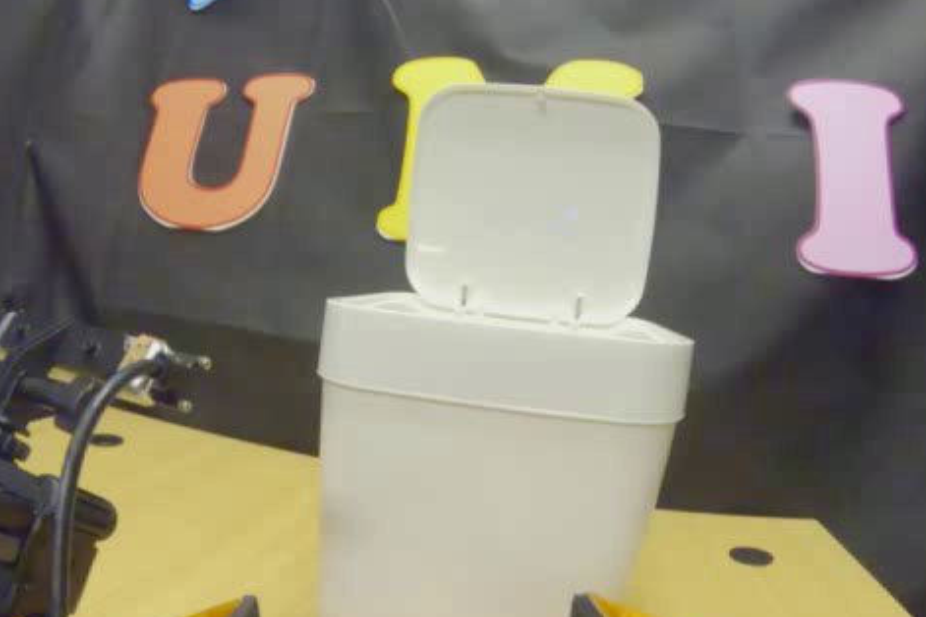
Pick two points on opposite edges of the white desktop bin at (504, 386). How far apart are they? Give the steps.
Actual span ≈ 18.3 cm
Edges: (323, 383), (676, 422)
Span in the image = sqrt((676 - 323)^2 + (422 - 383)^2) = 355 px
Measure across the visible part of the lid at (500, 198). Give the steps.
Actual span ≈ 19.2 cm
Edges: (412, 188), (654, 216)
Span in the image = sqrt((654 - 412)^2 + (216 - 188)^2) = 244 px
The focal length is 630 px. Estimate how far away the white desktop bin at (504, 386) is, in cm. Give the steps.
Depth = focal length * actual span / span in the image = 630 * 18.3 / 355 = 32.5 cm
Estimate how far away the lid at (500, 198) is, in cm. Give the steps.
Depth = focal length * actual span / span in the image = 630 * 19.2 / 244 = 49.6 cm
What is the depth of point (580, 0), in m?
0.78
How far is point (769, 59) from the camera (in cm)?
69.3
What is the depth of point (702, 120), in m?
0.73
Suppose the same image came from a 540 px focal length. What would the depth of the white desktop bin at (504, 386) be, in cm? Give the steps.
Depth = focal length * actual span / span in the image = 540 * 18.3 / 355 = 27.8 cm
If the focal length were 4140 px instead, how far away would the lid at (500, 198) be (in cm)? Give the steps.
Depth = focal length * actual span / span in the image = 4140 * 19.2 / 244 = 325.8 cm
